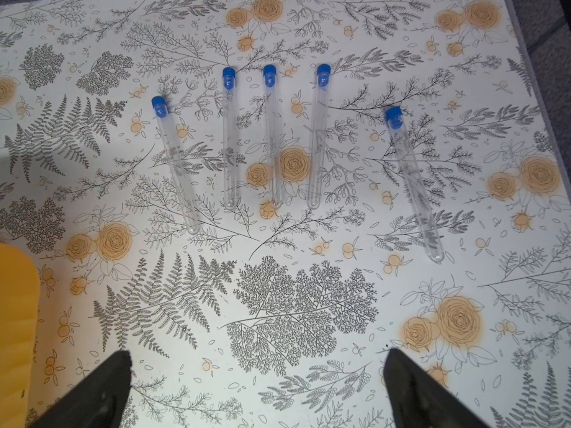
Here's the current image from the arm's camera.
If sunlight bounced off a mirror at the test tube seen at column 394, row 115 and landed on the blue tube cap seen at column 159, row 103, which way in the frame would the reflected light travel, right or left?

left

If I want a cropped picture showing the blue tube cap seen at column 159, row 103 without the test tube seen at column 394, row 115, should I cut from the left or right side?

right

